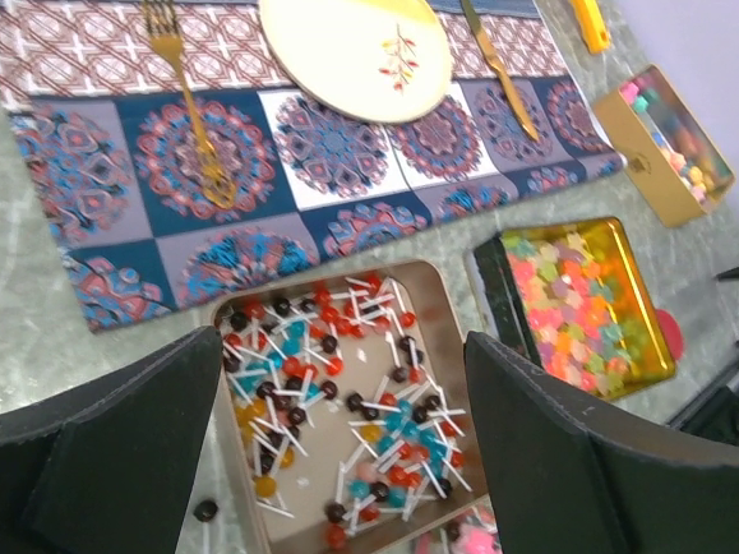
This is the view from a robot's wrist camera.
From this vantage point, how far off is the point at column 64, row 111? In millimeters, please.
360
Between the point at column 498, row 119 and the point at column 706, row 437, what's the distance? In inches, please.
16.6
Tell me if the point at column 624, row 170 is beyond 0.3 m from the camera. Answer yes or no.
yes
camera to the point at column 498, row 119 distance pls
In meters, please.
0.564
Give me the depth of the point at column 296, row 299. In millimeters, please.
388
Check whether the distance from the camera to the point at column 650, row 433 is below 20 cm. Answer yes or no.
yes
